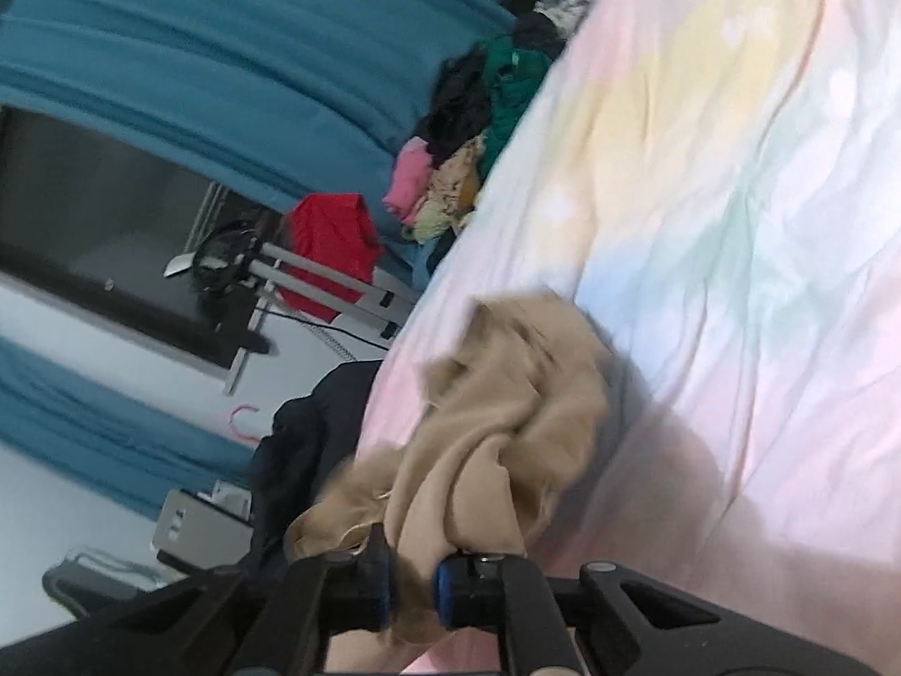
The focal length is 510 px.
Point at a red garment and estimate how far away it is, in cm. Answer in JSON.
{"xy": [331, 226], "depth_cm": 133.1}
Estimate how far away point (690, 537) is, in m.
0.250
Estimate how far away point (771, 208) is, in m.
0.256
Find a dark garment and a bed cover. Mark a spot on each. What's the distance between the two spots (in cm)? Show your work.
Dark garment: at (316, 431), depth ≈ 78.3 cm
Bed cover: at (725, 170), depth ≈ 30.4 cm
Difference across the image ≈ 44.2 cm
Depth difference = 78.3 - 30.4 = 47.9 cm
Distance = sqrt(difference across the image^2 + depth difference^2) = sqrt(44.2^2 + 47.9^2) = 65.2 cm
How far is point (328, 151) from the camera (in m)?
1.464
